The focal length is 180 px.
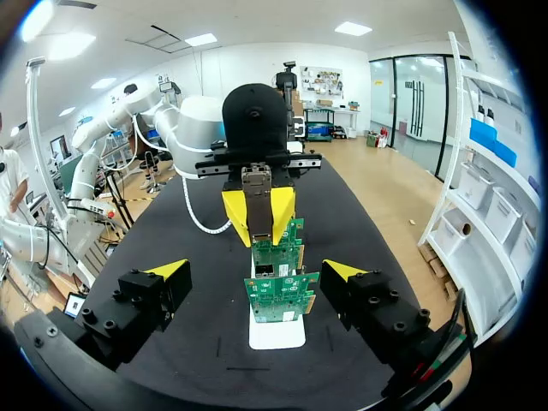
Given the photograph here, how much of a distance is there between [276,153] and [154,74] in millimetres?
5191

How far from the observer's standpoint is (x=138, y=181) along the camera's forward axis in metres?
2.828

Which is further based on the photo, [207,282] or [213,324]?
[207,282]

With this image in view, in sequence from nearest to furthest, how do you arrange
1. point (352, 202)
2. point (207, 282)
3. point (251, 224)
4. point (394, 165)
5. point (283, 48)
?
1. point (251, 224)
2. point (207, 282)
3. point (352, 202)
4. point (394, 165)
5. point (283, 48)

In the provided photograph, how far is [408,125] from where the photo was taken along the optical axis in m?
2.699

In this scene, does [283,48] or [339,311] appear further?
[283,48]

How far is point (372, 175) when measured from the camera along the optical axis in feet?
7.034

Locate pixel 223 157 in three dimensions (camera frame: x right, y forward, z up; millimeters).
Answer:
(-41, 184, 45)

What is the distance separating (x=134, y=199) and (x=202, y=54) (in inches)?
136.90

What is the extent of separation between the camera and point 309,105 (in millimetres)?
3575

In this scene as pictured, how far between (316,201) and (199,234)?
0.322 meters

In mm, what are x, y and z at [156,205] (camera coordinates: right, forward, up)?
(-371, 551, -18)

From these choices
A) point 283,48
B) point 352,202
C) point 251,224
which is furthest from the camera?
point 283,48

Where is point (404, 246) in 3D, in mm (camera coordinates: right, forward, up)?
(1166, 1117, -382)

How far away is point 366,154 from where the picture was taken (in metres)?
2.858

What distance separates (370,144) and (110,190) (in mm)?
4395

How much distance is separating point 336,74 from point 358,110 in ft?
3.313

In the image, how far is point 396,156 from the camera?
2786mm

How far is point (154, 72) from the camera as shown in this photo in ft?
10.312

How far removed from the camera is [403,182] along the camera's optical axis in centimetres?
194.2

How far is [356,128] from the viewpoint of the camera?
12.772 feet

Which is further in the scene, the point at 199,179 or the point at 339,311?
the point at 199,179

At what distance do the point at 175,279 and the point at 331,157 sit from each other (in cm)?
304.2
